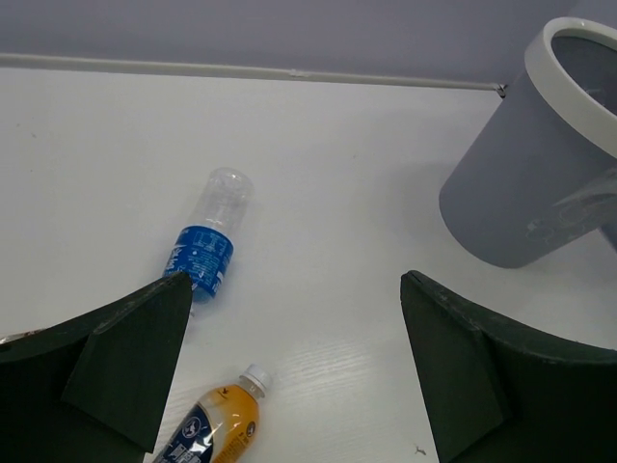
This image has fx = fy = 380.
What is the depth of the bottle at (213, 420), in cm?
34.0
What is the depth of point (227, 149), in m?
0.570
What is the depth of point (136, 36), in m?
0.604
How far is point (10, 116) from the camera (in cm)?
50.1
